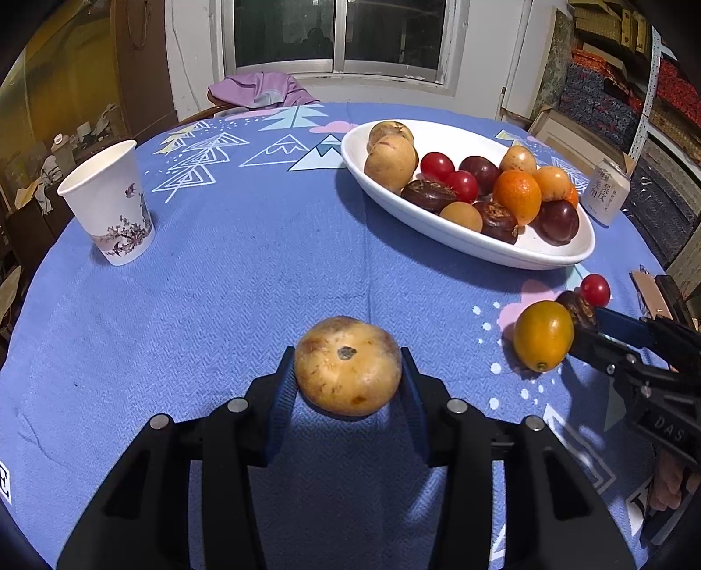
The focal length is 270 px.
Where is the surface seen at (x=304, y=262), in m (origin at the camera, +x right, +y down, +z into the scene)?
(-0.026, -0.017, 0.168)

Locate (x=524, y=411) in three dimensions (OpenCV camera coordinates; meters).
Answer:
(0.095, 0.065, 0.110)

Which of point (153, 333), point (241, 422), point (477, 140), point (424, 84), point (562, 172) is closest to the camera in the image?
point (241, 422)

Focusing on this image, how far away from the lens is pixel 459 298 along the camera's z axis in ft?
0.509

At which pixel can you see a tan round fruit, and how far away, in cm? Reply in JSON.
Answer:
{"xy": [347, 366], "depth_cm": 9.7}

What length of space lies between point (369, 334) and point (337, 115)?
39.3 cm

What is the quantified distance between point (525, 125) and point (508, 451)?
5.654ft

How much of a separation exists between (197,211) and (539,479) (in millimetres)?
267

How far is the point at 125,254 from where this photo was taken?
0.158 meters

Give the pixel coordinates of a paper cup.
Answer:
(110, 204)

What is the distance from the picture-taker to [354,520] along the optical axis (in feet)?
0.262

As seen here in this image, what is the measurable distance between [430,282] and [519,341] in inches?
2.59

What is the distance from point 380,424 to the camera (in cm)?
10.8

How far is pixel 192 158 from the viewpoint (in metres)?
0.282

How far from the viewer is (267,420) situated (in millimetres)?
73

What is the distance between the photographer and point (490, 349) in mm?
133

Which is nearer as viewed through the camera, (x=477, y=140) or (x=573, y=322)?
(x=573, y=322)

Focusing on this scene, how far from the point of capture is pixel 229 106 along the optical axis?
77.2 centimetres

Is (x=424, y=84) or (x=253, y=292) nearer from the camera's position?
(x=253, y=292)
